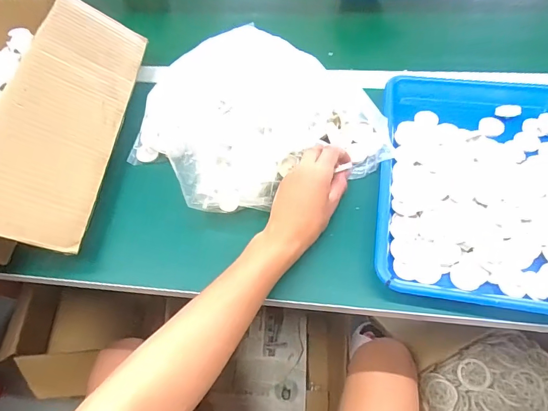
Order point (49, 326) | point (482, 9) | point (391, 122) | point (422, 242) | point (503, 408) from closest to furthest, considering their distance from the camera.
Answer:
point (422, 242) < point (391, 122) < point (503, 408) < point (49, 326) < point (482, 9)

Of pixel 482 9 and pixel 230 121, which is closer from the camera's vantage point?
pixel 230 121

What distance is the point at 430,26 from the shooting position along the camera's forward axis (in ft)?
4.522

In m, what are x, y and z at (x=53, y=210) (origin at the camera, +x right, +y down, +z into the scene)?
(-0.250, 0.006, 0.428)

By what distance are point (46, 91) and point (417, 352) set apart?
0.742 m

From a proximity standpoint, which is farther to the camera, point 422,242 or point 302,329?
point 302,329

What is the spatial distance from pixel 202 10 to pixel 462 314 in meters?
1.686

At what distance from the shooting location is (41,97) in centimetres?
47.7

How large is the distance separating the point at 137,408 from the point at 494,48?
154.3cm

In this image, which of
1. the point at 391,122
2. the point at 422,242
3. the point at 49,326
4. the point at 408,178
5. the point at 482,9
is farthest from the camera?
the point at 482,9

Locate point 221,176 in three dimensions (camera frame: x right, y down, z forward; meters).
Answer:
(-0.066, -0.037, 0.479)

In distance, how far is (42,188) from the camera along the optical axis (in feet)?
1.404

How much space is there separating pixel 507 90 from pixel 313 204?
13.94 inches

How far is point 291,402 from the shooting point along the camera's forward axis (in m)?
0.967

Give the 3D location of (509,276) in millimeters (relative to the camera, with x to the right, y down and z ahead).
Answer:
(251, 76, 402)

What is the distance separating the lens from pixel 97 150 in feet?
1.616

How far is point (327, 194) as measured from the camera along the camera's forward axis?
0.434m

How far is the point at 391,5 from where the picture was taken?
1372mm

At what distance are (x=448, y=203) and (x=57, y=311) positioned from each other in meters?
1.021

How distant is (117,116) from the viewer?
1.751ft

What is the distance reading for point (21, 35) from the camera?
1.938 ft

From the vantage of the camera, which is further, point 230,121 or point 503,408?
point 503,408

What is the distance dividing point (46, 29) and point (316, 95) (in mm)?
384
